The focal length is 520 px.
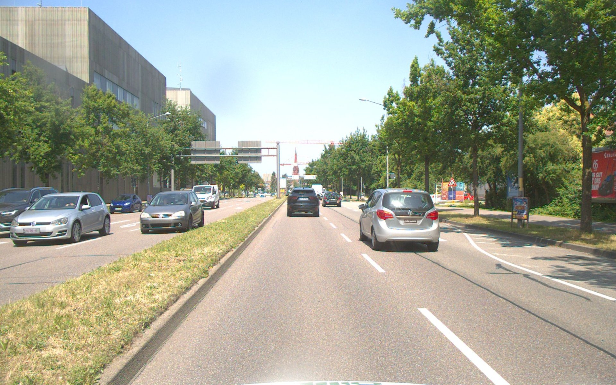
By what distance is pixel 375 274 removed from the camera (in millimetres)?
9595

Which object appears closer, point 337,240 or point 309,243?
point 309,243

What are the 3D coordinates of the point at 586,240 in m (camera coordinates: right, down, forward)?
(7.82, 1.40, 14.79)

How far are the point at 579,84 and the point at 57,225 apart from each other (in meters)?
16.3

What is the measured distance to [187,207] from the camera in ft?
62.1

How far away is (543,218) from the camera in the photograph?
25.6 meters

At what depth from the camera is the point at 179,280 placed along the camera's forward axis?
24.3 ft

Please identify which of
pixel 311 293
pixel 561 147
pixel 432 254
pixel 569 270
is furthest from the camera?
pixel 561 147

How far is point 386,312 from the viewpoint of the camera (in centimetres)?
659

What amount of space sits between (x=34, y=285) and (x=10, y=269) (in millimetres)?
2656

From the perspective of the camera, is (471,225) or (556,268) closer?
(556,268)

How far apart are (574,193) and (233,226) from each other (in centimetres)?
2440

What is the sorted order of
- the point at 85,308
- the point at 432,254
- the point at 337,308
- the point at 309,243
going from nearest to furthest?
1. the point at 85,308
2. the point at 337,308
3. the point at 432,254
4. the point at 309,243

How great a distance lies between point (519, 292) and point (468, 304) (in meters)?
1.40

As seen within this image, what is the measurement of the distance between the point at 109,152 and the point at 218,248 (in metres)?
36.2

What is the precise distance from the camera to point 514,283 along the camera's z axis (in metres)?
8.67

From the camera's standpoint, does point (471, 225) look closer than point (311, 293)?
No

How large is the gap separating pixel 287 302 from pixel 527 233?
1288 cm

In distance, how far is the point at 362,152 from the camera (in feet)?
244

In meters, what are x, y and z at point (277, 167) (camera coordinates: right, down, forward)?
(-5.04, -2.85, 72.66)

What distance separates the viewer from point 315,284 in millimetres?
8463

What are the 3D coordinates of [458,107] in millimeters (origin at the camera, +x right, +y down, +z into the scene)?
(7092, -3784, 25230)

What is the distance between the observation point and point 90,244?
14.7 m
